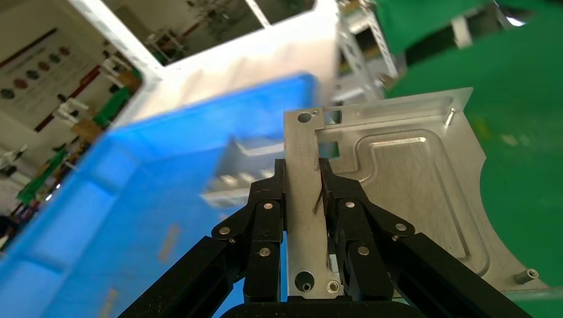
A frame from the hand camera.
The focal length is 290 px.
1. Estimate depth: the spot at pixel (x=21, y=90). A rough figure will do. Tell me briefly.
I'd say 406 cm.
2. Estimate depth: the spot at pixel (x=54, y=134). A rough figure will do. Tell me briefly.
I'd say 399 cm.
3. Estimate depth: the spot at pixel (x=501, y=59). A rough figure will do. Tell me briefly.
I'd say 59 cm.
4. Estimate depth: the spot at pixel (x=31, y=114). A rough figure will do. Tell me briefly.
I'd say 406 cm.
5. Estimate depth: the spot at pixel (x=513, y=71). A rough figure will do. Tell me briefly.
I'd say 56 cm.
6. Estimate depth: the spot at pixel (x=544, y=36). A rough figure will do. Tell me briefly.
I'd say 57 cm.
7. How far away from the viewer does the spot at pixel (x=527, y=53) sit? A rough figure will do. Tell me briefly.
About 57 cm.
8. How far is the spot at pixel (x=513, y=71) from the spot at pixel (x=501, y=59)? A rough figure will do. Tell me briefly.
roughly 5 cm
